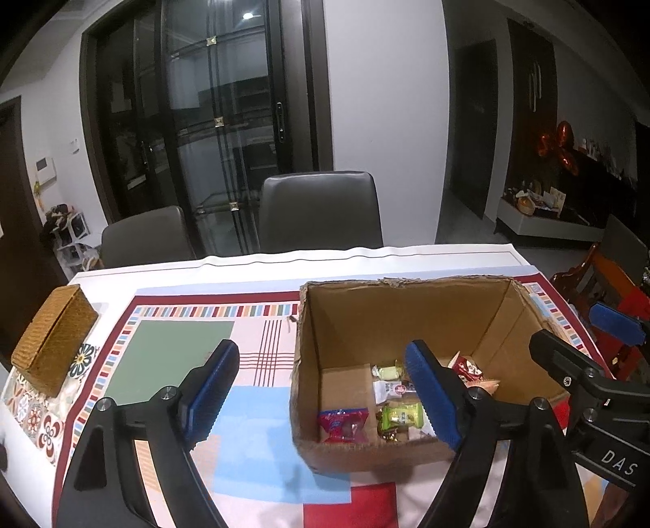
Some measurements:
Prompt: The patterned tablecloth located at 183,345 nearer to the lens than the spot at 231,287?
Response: yes

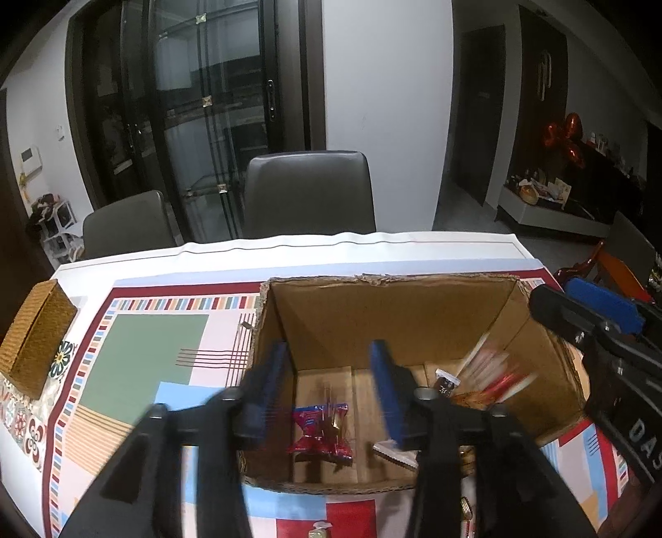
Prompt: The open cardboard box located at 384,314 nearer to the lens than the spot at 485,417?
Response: no

